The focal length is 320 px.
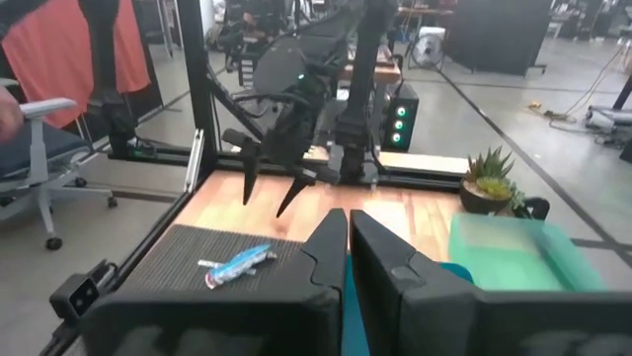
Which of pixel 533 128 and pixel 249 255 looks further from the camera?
pixel 533 128

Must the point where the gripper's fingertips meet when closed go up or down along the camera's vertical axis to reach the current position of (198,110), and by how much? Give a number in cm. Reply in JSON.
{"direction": "up", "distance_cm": 17.0}

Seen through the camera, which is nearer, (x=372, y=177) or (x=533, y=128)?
(x=372, y=177)

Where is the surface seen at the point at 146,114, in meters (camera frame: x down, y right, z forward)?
(-0.636, -1.739, 3.283)

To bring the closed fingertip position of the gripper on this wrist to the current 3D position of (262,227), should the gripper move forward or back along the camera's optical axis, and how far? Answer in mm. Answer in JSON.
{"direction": "forward", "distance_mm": 522}

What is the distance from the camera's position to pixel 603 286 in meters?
0.452

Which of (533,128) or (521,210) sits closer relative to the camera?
(521,210)

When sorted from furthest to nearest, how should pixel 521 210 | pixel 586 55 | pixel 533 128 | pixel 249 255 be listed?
pixel 586 55, pixel 533 128, pixel 521 210, pixel 249 255

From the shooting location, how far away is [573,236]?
1941 mm

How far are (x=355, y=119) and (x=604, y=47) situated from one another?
5428 millimetres

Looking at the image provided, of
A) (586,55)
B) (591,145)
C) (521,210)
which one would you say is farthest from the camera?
(586,55)

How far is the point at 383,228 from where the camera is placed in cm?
9.0

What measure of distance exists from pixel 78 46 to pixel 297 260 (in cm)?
303.9

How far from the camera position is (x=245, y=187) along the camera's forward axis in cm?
47.9

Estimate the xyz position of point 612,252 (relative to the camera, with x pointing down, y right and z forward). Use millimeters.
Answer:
(443, 1720, 1834)

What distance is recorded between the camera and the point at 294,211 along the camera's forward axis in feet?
2.238

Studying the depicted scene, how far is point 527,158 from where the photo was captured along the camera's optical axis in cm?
282.6

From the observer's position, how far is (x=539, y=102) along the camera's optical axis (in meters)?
4.093

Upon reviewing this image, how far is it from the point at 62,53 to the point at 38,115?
1.055 meters

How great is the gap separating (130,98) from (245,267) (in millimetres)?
3085

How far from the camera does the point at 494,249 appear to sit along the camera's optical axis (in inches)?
23.38

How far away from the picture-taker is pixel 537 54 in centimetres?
460.1

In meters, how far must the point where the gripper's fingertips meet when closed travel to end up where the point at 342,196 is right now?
0.630

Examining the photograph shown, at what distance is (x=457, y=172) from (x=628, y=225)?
2.082 metres

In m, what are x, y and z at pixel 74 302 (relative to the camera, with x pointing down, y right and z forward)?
(0.169, -0.322, 0.424)

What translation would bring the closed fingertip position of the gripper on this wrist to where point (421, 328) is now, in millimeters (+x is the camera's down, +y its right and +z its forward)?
(7, 7, -56)

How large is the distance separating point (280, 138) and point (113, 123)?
56.2 centimetres
